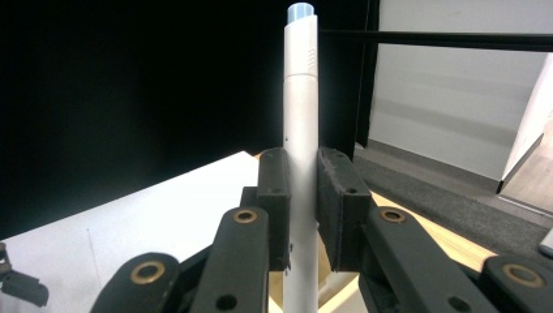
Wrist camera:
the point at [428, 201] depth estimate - 1.444 m.
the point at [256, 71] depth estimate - 1.208 m.
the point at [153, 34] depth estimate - 0.884 m.
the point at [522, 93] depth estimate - 1.224 m.
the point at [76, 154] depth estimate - 0.849 m.
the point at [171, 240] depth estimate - 0.375 m.
